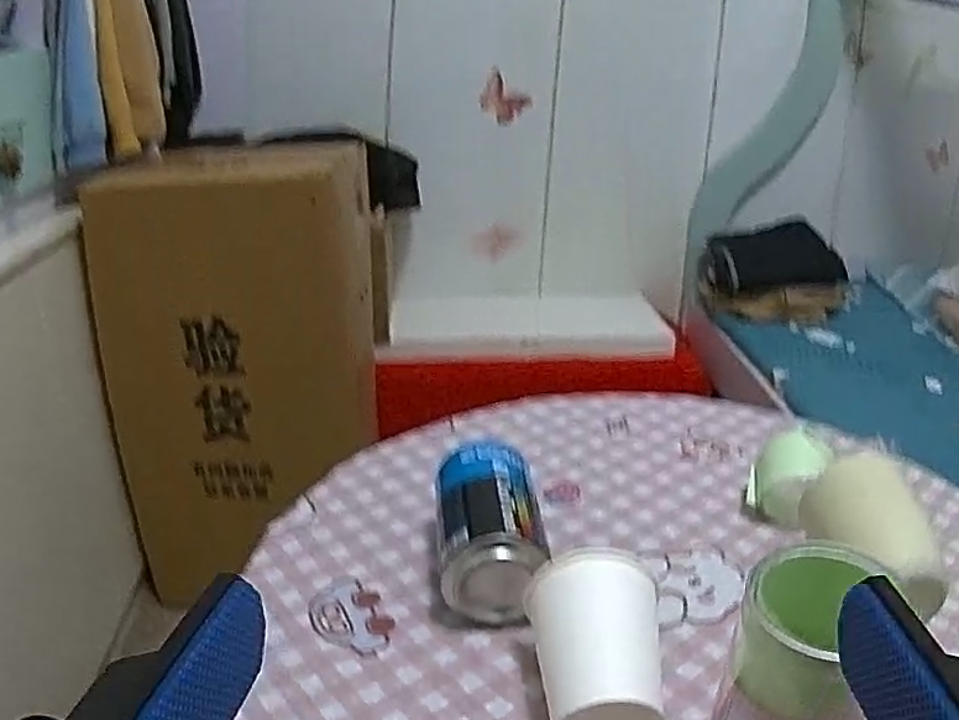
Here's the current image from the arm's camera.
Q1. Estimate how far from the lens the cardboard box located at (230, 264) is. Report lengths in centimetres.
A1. 106.9 centimetres

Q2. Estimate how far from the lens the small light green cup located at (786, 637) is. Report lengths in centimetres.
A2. 24.3 centimetres

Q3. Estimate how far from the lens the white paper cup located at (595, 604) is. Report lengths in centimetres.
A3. 35.8 centimetres

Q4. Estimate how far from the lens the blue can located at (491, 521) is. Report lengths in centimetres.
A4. 41.4 centimetres

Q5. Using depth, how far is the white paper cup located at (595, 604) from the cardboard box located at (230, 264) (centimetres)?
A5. 91.5 centimetres

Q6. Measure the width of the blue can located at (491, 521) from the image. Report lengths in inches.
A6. 2.4 inches

